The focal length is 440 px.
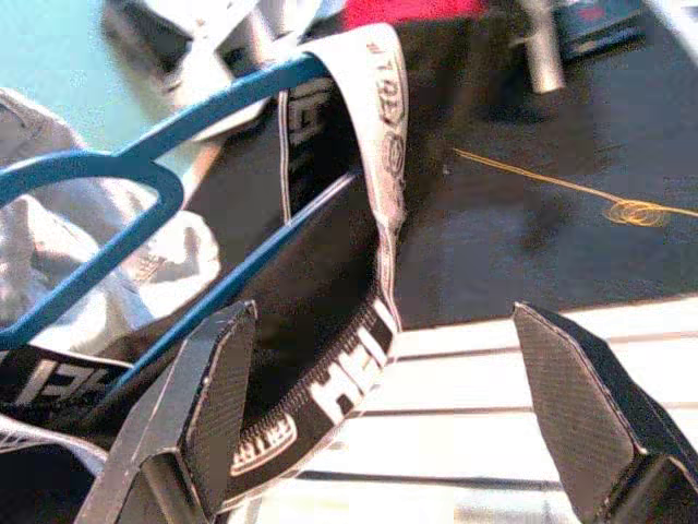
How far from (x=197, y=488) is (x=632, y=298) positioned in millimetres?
904

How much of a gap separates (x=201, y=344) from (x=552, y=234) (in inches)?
37.17

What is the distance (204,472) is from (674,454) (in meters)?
0.072

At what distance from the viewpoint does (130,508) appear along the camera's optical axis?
61mm

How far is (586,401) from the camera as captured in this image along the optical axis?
3.10 inches

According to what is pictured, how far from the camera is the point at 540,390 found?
0.100 metres

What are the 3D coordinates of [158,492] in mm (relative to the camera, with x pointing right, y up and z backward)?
(-28, -35, -66)

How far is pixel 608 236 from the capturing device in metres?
0.874

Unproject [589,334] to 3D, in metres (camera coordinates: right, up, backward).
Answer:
(0.049, -0.016, -0.089)

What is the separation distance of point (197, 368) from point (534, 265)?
904mm

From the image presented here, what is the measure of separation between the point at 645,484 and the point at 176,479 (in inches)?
2.82

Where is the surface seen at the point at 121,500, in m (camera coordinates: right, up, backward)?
(-0.031, -0.034, -0.061)

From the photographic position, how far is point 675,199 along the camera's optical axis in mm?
868

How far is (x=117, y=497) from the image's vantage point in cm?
6.1

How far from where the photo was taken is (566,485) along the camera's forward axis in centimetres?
8.7

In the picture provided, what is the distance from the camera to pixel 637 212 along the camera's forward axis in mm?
872

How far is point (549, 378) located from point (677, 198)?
99.3 centimetres

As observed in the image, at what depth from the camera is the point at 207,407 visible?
0.247 ft
